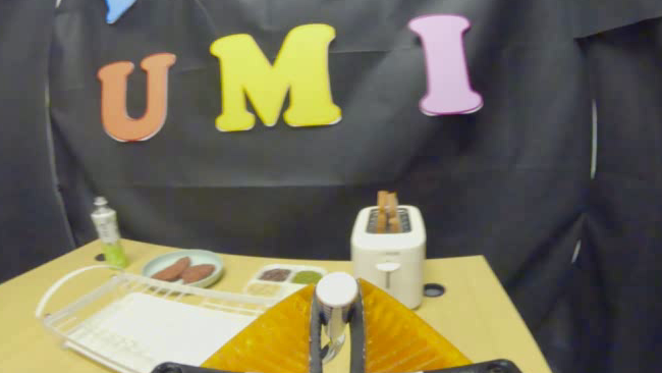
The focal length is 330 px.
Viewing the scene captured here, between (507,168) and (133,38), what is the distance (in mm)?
1170

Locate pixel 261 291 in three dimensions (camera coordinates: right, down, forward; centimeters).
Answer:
(-14.1, 24.8, 62.8)

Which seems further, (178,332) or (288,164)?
(288,164)

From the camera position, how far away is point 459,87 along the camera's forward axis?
0.74m

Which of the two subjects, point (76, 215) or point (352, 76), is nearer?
point (352, 76)

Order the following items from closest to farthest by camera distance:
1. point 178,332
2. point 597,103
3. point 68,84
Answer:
point 178,332 < point 597,103 < point 68,84

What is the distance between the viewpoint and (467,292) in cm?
56.2

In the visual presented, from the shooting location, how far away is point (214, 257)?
76.7 cm

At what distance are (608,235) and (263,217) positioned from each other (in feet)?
3.16

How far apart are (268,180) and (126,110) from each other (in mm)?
517

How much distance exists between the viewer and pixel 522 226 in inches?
32.17

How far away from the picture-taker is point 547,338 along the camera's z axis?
848mm

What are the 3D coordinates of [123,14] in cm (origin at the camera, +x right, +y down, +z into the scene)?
(-67.2, -60.2, 74.3)

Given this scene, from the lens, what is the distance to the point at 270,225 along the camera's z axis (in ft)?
2.90

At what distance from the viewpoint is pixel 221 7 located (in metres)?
0.73

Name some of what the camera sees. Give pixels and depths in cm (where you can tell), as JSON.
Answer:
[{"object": "wooden table", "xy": [3, 352]}, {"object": "white wire dish rack", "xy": [141, 321]}, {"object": "small compartment tray", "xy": [284, 277], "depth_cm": 68.8}, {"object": "white toaster", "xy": [388, 251], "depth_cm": 51.8}, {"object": "orange ribbed basket", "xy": [273, 343]}, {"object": "spoon", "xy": [336, 294]}]

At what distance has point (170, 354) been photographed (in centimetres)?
40.3

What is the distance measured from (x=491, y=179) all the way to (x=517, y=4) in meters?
0.57
